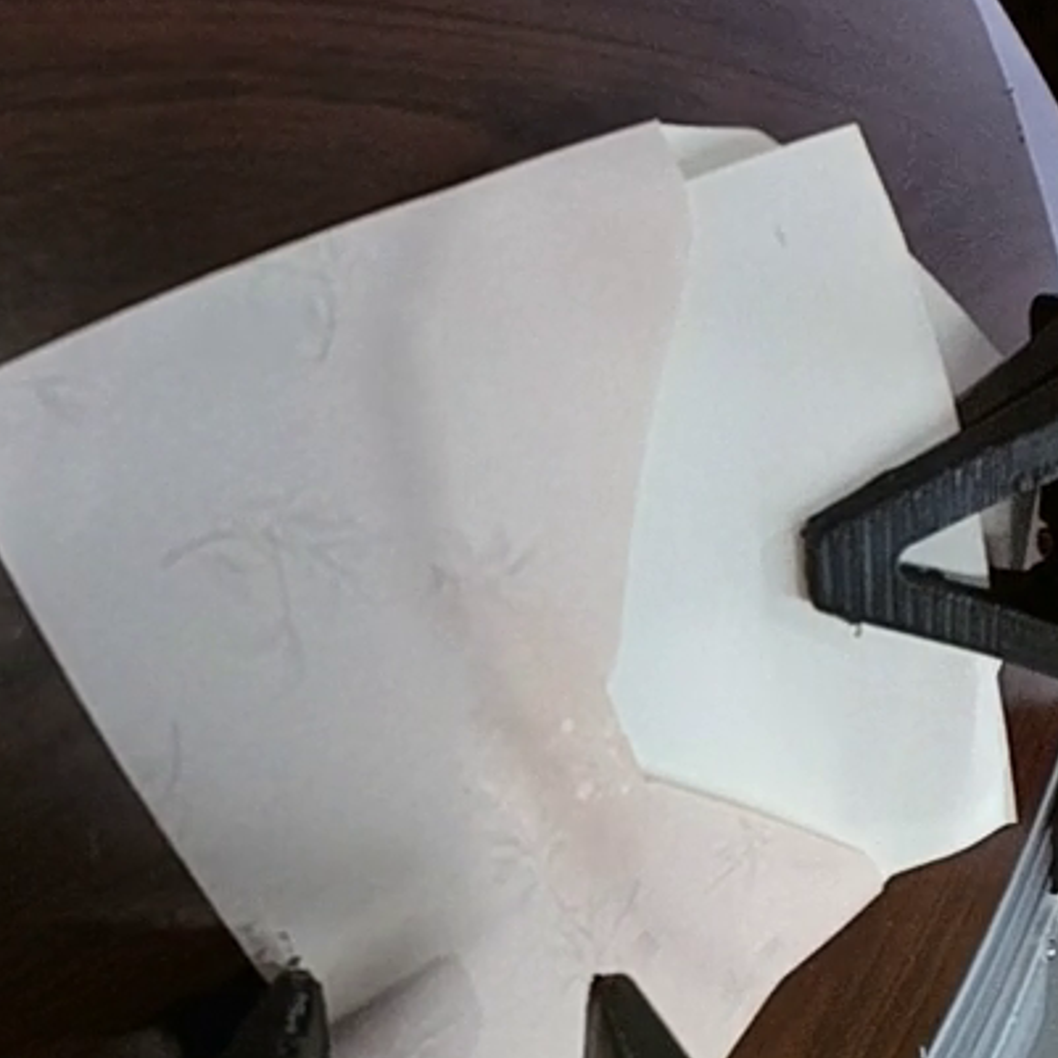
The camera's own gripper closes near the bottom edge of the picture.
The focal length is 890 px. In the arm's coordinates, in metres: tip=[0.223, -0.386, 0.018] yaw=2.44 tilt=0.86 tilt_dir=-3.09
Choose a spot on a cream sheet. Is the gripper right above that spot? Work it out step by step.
Cream sheet: at (792, 581)
Spot straight below the gripper: (387, 984)
Gap right in the image ~ 0.071 m
Gap up in the image ~ 0.054 m
Image right, in the arm's axes = (cos(yaw), sin(yaw)) = (cos(2.44), sin(2.44)) = (-0.764, 0.645)
Image up, in the arm's axes = (-sin(yaw), cos(yaw)) = (-0.645, -0.764)
Move = gap right * image right + gap up * image up = 0.071 * (-0.764, 0.645) + 0.054 * (-0.645, -0.764) = (-0.089, 0.005) m
Target = tip + move = (0.223, -0.386) + (-0.089, 0.005) = (0.134, -0.381) m
Length of the move = sqrt((-0.089)**2 + 0.005**2) = 0.089 m
Lined up (within 0.02 m)? 0.089 >= 0.02, so no
